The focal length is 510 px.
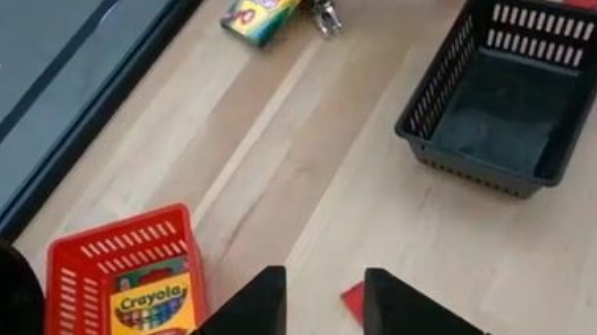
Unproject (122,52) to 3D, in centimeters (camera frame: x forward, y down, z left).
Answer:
(189.2, -42.5, 65.8)

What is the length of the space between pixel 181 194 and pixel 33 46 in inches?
75.04

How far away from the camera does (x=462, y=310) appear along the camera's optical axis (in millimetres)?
352

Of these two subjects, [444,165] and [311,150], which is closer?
[444,165]

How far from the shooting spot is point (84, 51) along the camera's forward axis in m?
1.94

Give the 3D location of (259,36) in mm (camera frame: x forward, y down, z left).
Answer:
(515, -129, 40)

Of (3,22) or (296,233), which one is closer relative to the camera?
(296,233)

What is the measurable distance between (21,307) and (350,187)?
26.0 cm

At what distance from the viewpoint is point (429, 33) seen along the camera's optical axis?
49.2cm

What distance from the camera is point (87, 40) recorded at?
1977mm

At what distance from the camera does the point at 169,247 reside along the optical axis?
395 millimetres

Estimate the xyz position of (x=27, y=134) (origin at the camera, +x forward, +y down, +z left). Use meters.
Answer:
(1.760, -0.116, 0.959)

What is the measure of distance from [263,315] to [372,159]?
0.36m

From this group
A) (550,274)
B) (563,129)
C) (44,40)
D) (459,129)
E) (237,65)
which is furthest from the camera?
(44,40)

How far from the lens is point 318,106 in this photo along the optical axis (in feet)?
1.55

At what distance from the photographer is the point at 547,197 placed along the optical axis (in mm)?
384

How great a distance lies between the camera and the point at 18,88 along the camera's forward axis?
1.90 m

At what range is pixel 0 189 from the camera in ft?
5.39

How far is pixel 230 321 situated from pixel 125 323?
0.35 m

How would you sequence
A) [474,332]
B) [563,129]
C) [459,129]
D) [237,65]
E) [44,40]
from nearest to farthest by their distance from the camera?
[474,332] → [563,129] → [459,129] → [237,65] → [44,40]

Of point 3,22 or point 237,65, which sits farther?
point 3,22

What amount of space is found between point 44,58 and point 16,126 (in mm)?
325

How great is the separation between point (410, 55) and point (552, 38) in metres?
0.12
